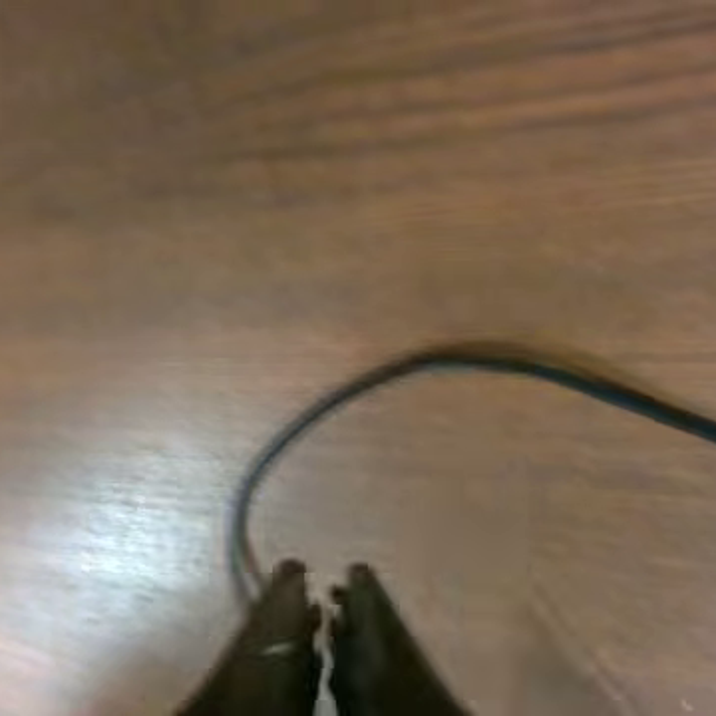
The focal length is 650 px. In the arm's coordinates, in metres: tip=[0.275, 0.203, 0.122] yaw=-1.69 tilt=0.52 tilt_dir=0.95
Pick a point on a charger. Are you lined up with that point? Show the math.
Charger: at (498, 368)
Where the gripper would land: (514, 397)
Offset right in the picture ≈ -0.005 m
Offset up in the picture ≈ 0.008 m
Picture right, in the arm's axes = (cos(yaw), sin(yaw)) = (cos(-1.69), sin(-1.69)) = (-0.119, -0.993)
Picture up, in the arm's axes = (-sin(yaw), cos(yaw)) = (0.993, -0.119)
Move = offset right × picture right + offset up × picture up = -0.005 × (-0.119, -0.993) + 0.008 × (0.993, -0.119) = (0.009, 0.004) m
Goal = tip + move = (0.275, 0.203) + (0.009, 0.004) = (0.284, 0.207) m
Distance to move = √(0.009² + 0.004²) = 0.010 m
Lined up (within 0.02 m)? 0.010 < 0.02, so yes
